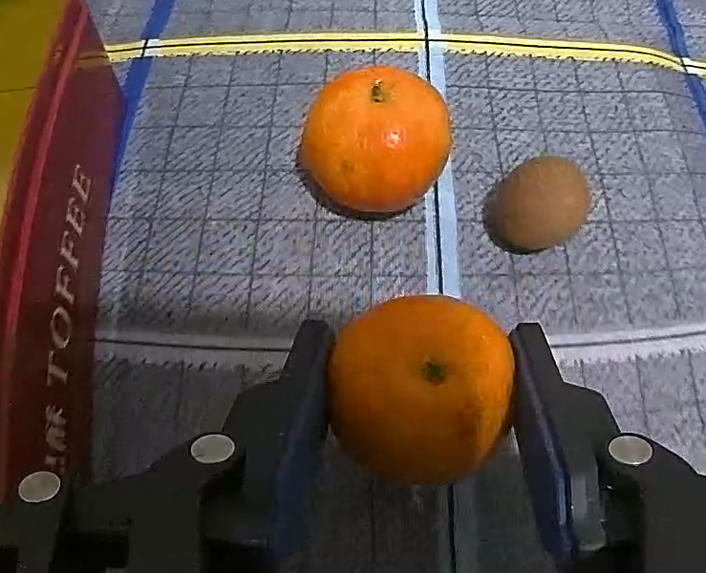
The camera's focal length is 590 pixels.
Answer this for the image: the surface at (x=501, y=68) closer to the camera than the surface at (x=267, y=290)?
no
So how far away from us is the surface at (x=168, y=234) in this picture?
~16.4 centimeters
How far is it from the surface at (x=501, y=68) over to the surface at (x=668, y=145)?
~6.4 centimeters
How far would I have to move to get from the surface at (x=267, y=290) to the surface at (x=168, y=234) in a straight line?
~3.5 centimeters
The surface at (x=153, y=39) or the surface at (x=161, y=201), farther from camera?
the surface at (x=153, y=39)
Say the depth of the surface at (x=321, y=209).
~16.6 centimeters
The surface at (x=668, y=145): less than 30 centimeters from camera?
yes
